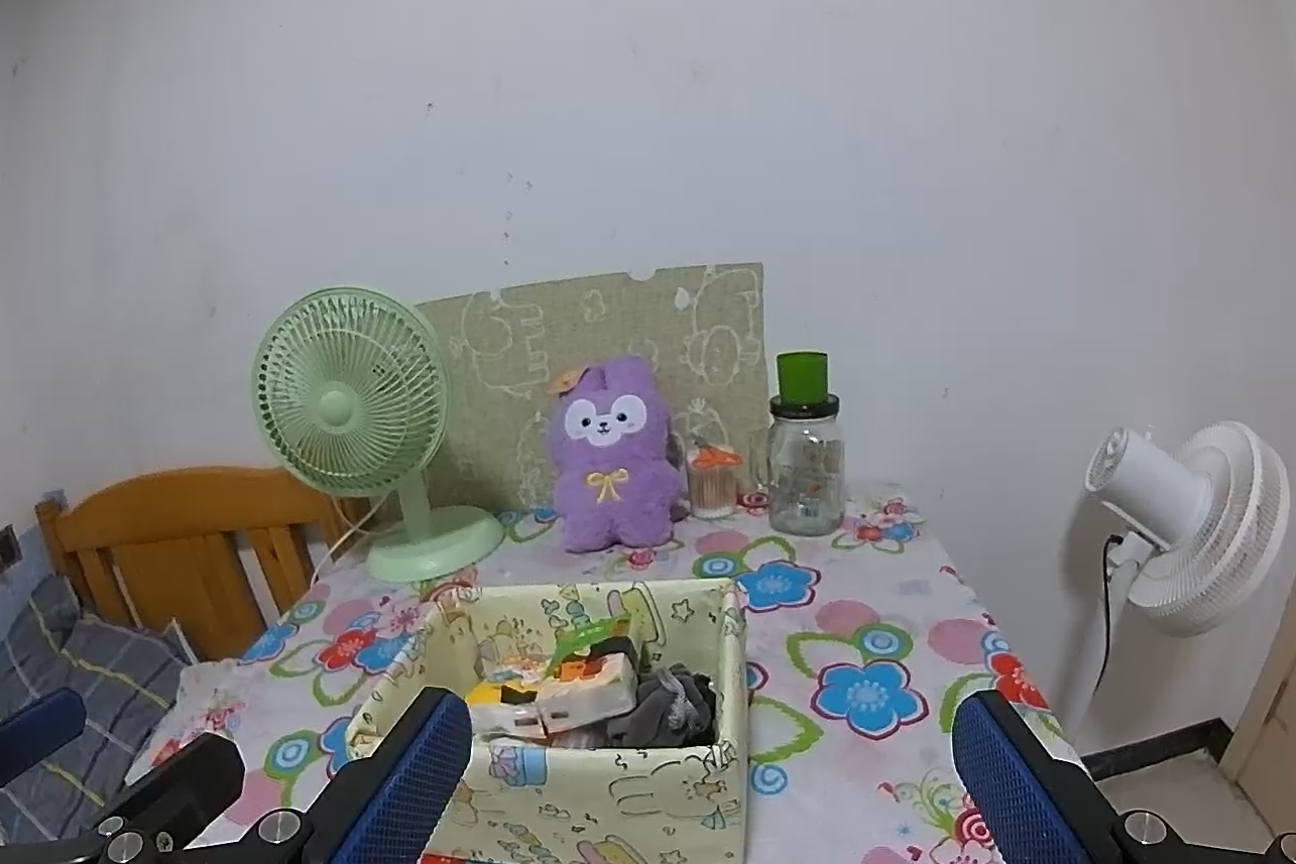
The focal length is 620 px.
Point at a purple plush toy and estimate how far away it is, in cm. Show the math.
Position in the image: (615, 463)
Edge pixels: (551, 459), (670, 449)
Span in pixels = sqrt((670 - 551)**2 + (459 - 449)**2) = 119 px
True span ~ 13.1 cm
Depth = focal length * true span / span in pixels = 620 * 13.1 / 119 = 68.3 cm
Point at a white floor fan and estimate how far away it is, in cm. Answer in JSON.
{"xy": [1190, 518], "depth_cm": 58.0}
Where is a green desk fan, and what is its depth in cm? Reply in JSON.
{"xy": [363, 427], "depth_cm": 51.5}
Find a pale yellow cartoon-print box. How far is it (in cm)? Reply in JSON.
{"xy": [615, 816], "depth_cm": 26.0}
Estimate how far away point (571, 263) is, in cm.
66.9
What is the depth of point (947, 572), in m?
0.55
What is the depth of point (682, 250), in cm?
66.6
